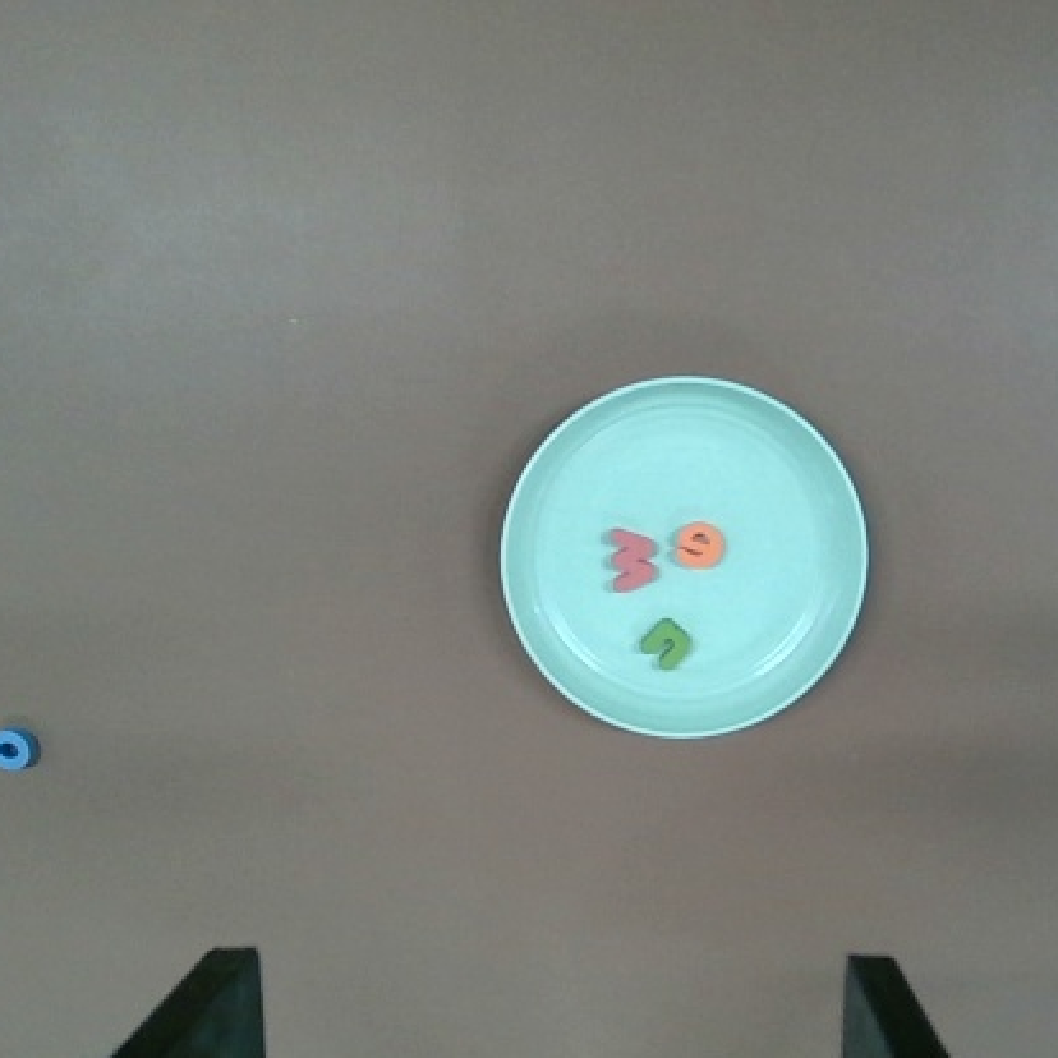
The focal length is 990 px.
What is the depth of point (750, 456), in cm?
54.0
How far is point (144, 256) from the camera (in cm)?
53.0
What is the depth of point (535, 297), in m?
0.53
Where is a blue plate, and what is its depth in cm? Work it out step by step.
Position in the image: (663, 458)
Endpoints: (555, 686), (812, 429)
Size in pixels = √((812 − 555)² + (686 − 429)²) = 363 px
Real size ≈ 19.8 cm
Distance = focal length × real size ÷ size in pixels = 990 × 19.8 ÷ 363 = 54.0 cm
